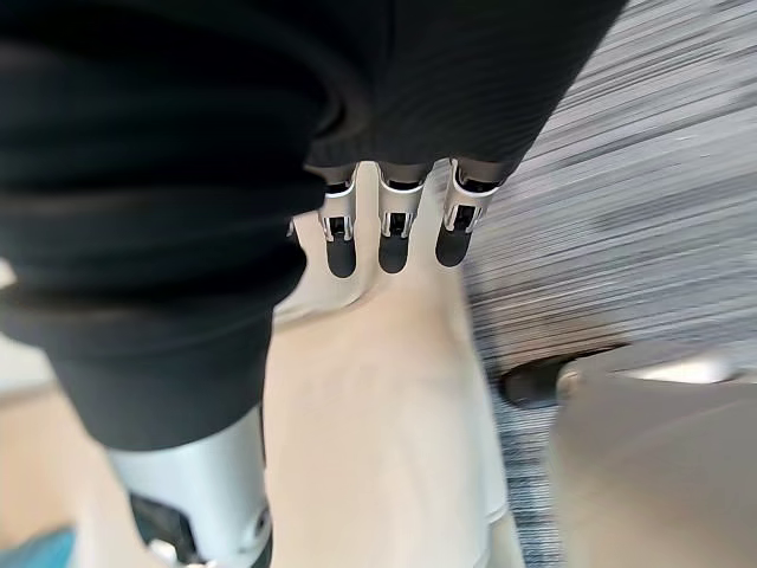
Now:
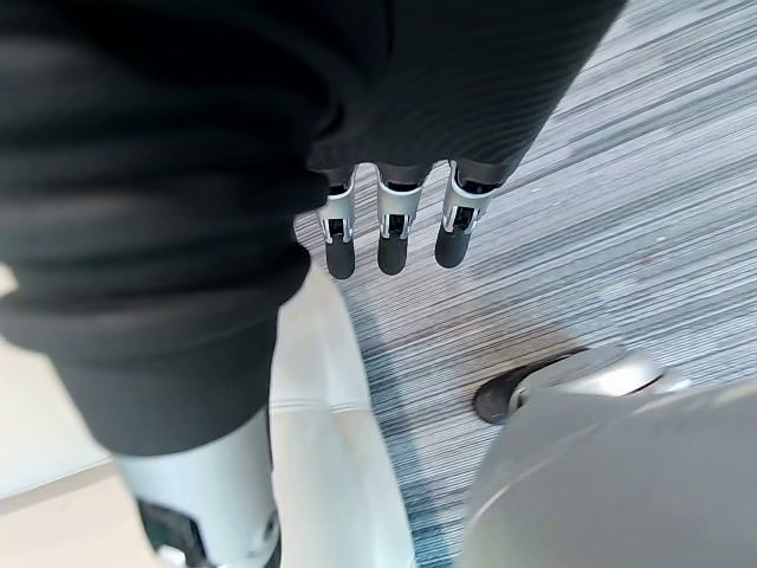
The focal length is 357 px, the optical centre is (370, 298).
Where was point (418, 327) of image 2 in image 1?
[521, 279]
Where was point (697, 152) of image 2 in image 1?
out of view
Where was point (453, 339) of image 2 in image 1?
[561, 294]
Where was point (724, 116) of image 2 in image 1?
out of view
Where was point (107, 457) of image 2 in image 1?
hidden
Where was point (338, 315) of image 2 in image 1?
hidden
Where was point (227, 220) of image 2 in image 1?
on the gripper
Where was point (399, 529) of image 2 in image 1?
[494, 465]
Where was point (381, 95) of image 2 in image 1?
on the gripper
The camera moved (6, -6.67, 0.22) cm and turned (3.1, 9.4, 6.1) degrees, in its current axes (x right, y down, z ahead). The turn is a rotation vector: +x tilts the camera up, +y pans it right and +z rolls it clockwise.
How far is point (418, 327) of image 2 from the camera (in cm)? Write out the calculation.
In image 1: (521, 279)
Lens distortion: small
Corrected for the turn = (521, 279) rotated by (-3.1, -9.4, -6.1) degrees = (454, 287)
Parallax in y = 287 - 327 = -40 px
Pixels from centre = 287 - 298 = -11 px
Depth = (focal length * move down - pixels from centre * move ahead) / parallax = (357 * (-6.67) - (-11) * 0.22) / (-40) = (-2381.19 - (-2.42)) / (-40) = -2378.77 / (-40) = 59.5 cm
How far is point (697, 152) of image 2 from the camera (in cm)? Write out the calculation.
In image 1: out of view, so can't triangulate
Depth by eye ≈ 52.5 cm
